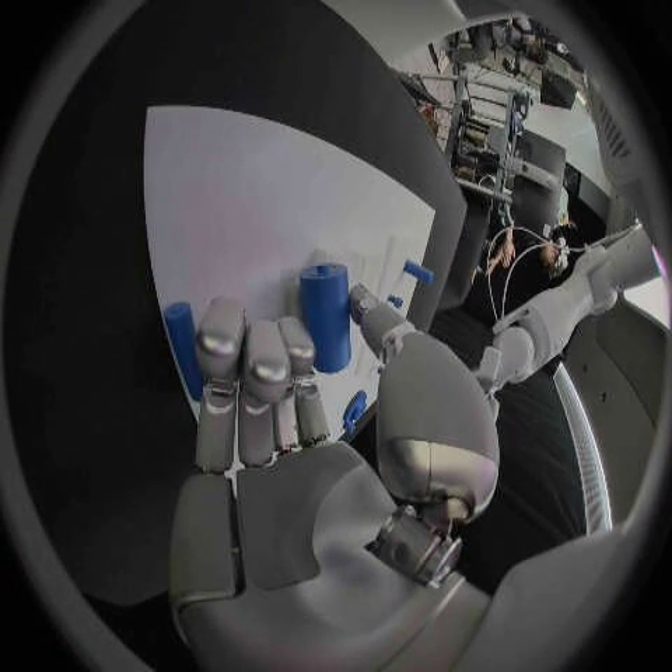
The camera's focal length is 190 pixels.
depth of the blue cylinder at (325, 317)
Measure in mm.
134
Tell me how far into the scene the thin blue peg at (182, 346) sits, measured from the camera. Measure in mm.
79
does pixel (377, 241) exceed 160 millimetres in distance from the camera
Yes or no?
yes
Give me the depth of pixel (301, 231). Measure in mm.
128
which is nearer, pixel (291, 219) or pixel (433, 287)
pixel (291, 219)
